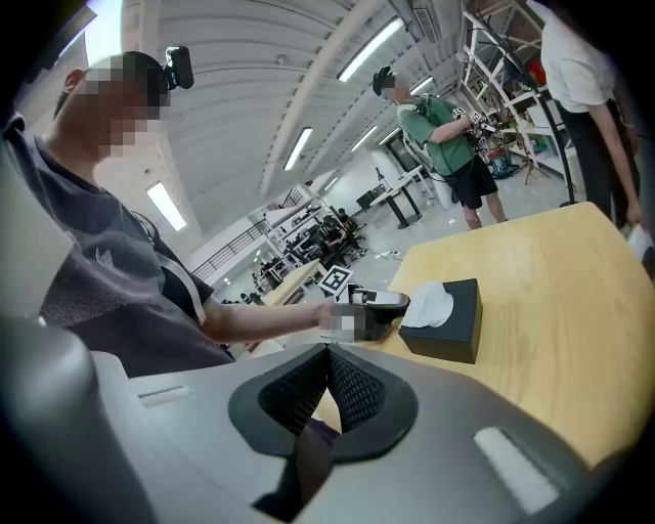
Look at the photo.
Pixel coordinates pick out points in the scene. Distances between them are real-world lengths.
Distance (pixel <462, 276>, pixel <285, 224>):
4.05 metres.
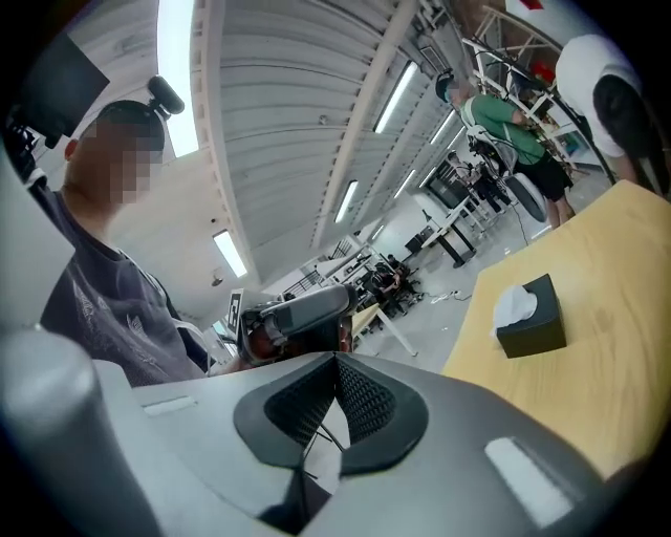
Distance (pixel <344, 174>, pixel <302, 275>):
2.93 metres.
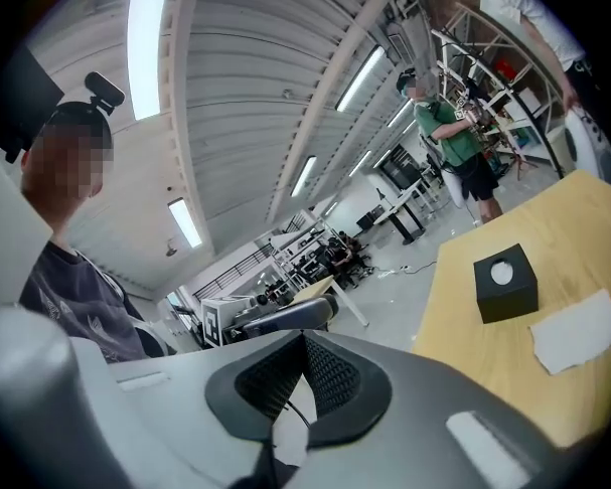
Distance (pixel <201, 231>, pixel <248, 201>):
1.15 metres.
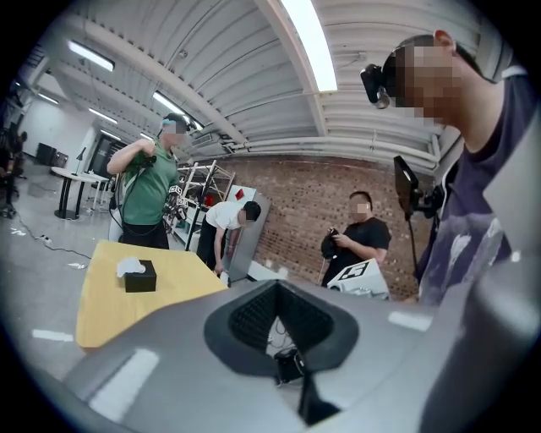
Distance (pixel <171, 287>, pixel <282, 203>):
1.96 metres.
